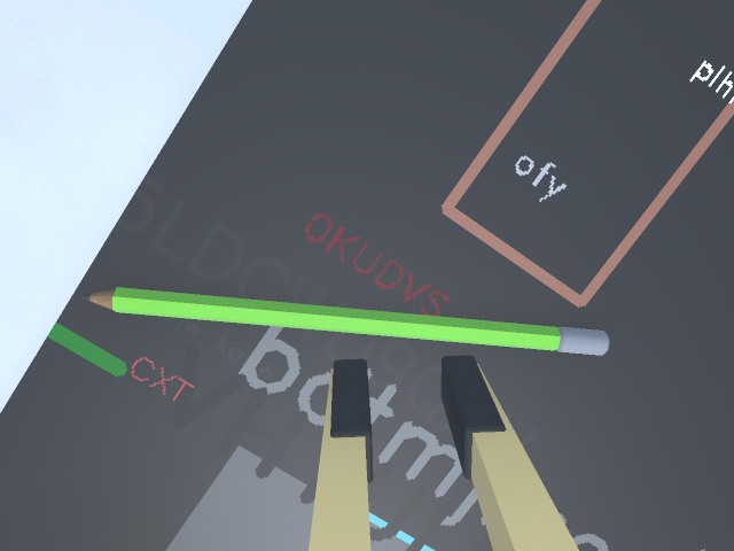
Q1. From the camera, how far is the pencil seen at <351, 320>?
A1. ~0.179 m.

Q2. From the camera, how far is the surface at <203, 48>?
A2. ~0.169 m.

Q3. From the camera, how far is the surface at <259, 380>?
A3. ~0.189 m.

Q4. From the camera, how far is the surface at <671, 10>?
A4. ~0.171 m.

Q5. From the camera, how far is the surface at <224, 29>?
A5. ~0.168 m.

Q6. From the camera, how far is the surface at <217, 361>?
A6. ~0.187 m.

